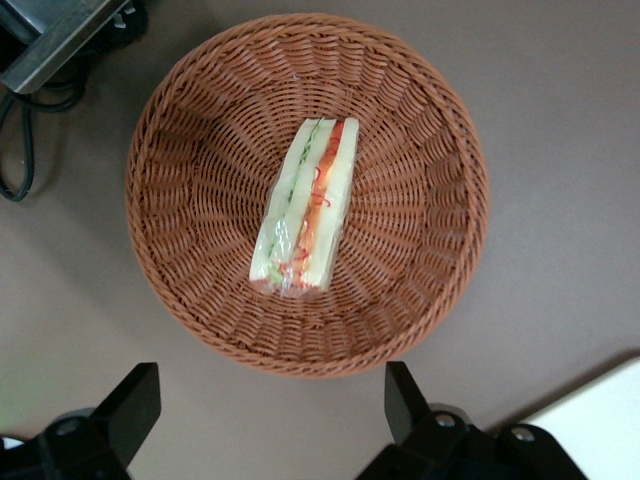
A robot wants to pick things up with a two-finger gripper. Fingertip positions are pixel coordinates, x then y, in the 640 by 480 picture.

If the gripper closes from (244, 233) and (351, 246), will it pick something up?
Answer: Yes

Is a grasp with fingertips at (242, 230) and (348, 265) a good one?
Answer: Yes

